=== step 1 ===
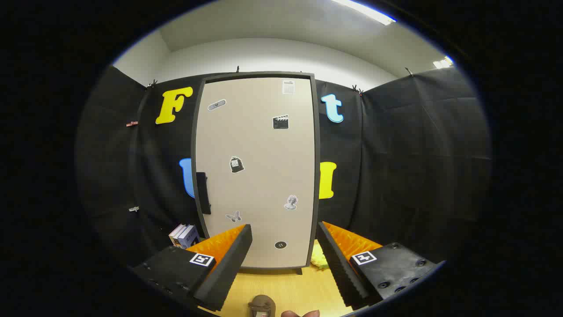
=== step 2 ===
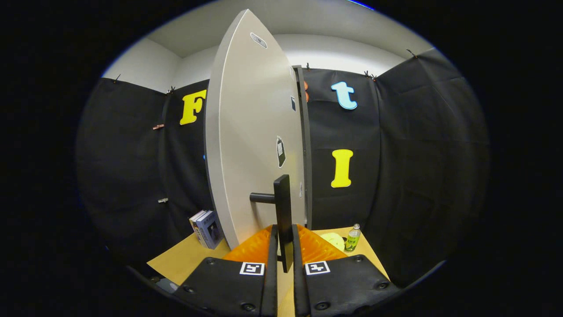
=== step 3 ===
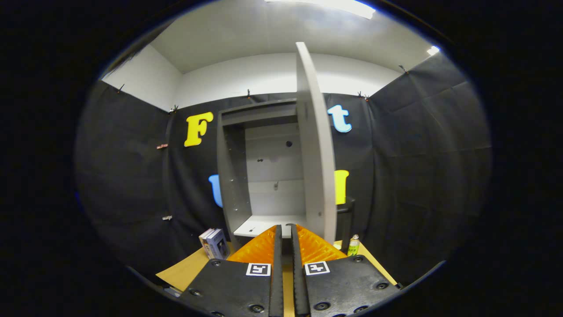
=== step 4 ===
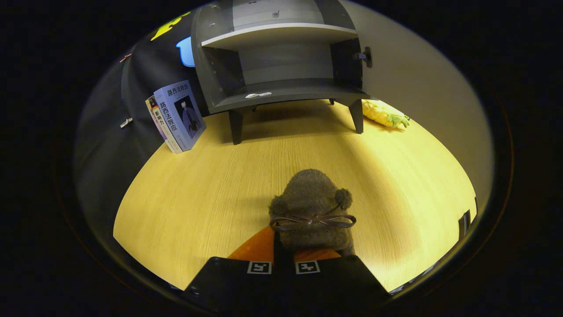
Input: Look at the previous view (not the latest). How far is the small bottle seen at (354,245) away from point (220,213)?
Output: 95.6 cm
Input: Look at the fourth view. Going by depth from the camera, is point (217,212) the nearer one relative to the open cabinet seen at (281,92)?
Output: yes
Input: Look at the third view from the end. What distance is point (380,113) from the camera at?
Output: 94.5 cm
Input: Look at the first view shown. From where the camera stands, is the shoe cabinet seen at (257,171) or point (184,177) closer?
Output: the shoe cabinet seen at (257,171)
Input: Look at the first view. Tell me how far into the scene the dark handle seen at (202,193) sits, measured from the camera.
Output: 38.0 cm
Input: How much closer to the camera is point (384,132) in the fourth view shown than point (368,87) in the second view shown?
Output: 58.4 cm
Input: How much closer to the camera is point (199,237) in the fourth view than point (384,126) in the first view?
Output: 71.3 cm
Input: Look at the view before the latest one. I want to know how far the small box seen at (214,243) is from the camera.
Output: 61.6 cm
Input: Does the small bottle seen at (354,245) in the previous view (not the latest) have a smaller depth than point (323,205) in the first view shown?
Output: yes
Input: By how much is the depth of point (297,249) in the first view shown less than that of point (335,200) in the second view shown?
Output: 60.2 cm
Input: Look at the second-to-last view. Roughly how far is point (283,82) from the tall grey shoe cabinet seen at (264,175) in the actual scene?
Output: 103.4 cm
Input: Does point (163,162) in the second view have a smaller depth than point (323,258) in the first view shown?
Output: no
